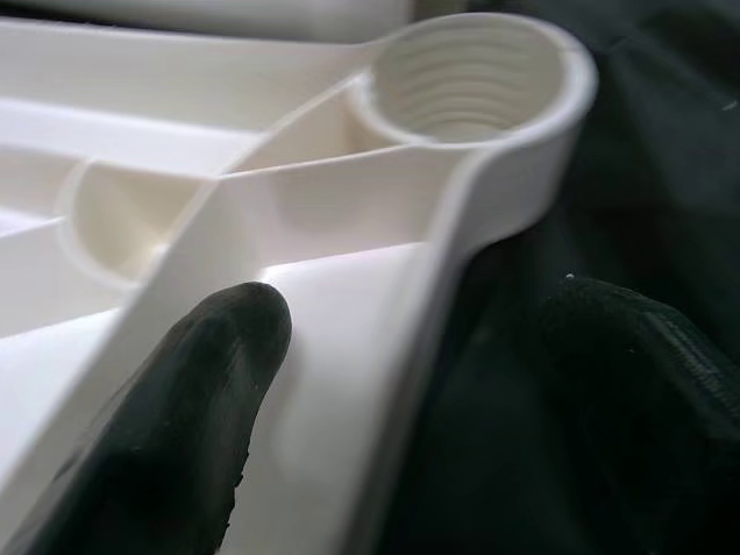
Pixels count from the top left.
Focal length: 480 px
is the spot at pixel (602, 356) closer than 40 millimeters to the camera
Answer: No
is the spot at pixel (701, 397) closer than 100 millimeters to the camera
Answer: Yes
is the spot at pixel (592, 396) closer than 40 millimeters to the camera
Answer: No
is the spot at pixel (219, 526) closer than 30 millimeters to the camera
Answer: No
